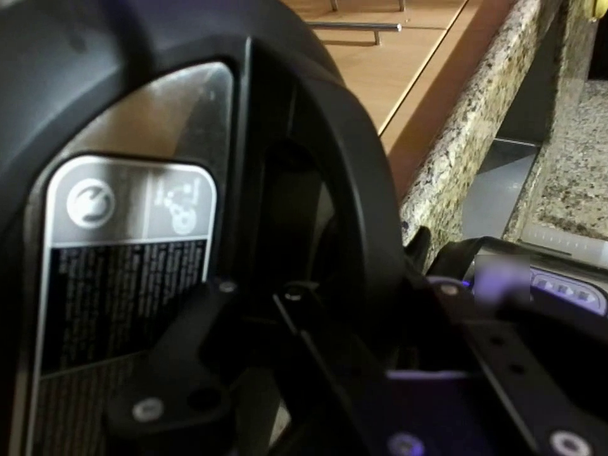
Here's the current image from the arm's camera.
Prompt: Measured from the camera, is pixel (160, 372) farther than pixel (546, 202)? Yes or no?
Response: no

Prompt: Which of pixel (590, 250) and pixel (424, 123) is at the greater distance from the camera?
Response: It would be pixel (590, 250).

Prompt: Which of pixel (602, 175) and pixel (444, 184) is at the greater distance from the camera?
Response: The farther one is pixel (602, 175).

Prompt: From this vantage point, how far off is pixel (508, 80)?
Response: 22.7 inches or so.

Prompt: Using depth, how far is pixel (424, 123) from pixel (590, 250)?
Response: I get 27.3 inches.

